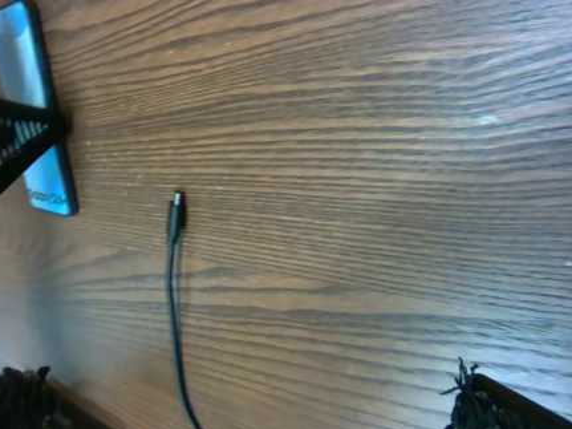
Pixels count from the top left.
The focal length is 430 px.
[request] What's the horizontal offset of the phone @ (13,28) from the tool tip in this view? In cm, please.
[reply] 17.8 centimeters to the left, roughly.
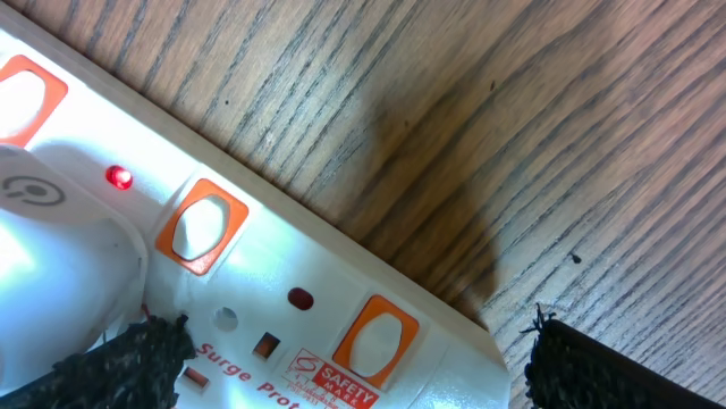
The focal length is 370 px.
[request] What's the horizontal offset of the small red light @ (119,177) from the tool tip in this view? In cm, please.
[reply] 6.1 centimeters to the left, roughly.
